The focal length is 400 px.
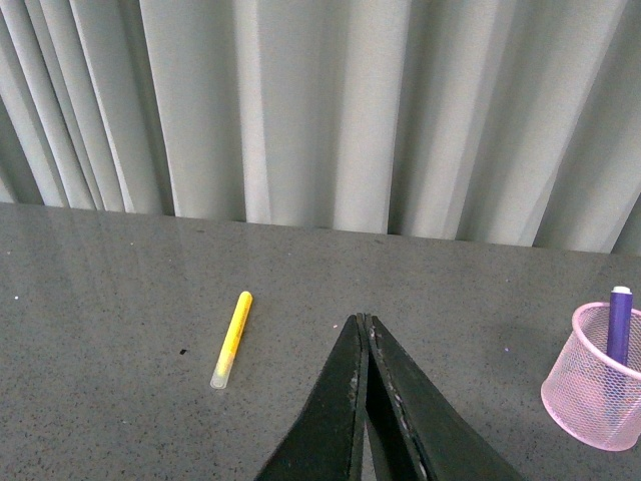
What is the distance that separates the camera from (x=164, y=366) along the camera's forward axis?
1.308 ft

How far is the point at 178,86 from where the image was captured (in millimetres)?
541

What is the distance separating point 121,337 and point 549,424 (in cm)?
43.5

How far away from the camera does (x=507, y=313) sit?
1.628ft

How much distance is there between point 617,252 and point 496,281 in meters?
0.270

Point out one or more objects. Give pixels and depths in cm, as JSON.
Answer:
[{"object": "cup", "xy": [595, 395], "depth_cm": 32.6}]

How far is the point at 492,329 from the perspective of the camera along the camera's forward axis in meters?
0.469

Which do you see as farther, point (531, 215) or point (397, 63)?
point (531, 215)

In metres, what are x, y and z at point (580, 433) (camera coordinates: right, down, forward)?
(0.228, 0.164, 0.348)

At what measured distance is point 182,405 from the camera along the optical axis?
1.185ft

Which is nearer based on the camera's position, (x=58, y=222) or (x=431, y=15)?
(x=431, y=15)

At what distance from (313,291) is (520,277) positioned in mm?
297

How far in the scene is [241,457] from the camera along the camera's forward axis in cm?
32.2

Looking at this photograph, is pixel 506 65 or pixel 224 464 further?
pixel 506 65

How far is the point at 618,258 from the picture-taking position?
2.039 feet

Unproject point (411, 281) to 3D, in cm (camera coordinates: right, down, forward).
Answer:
(12.3, 4.7, 54.4)

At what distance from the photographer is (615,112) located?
0.542 meters

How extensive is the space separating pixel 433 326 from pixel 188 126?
434 mm
